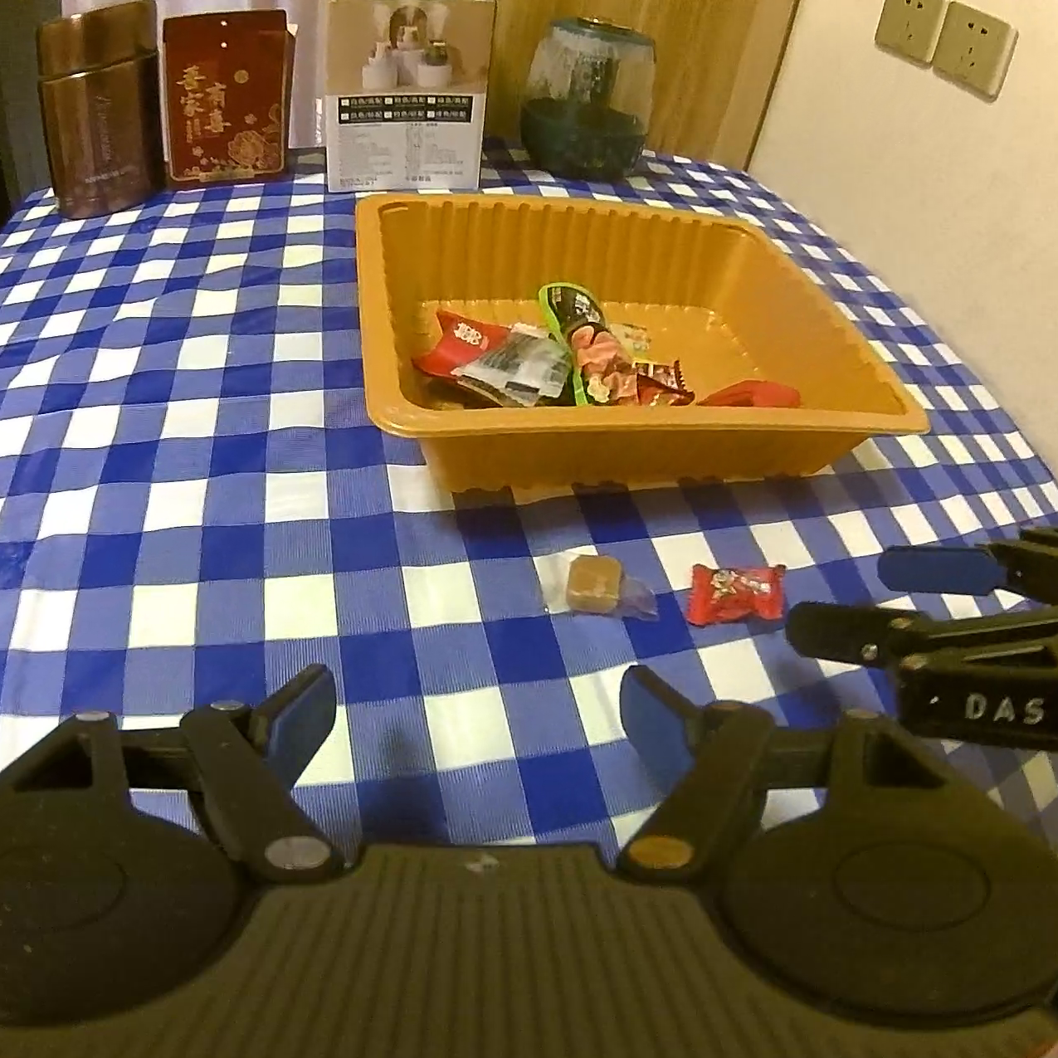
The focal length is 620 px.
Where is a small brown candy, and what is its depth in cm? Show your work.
Location: (595, 574)
Endpoints: (590, 612), (598, 555)
Span in the image = √((598 − 590)² + (612 − 555)²) = 58 px
Real span ≈ 2.3 cm
Depth = focal length × real span ÷ span in the image = 620 × 2.3 ÷ 58 = 24.6 cm
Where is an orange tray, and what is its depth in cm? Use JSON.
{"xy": [724, 304], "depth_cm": 38.5}
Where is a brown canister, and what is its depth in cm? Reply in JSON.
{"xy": [97, 57], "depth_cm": 31.5}
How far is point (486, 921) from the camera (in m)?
0.050
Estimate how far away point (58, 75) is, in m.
0.309
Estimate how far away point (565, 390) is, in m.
0.268
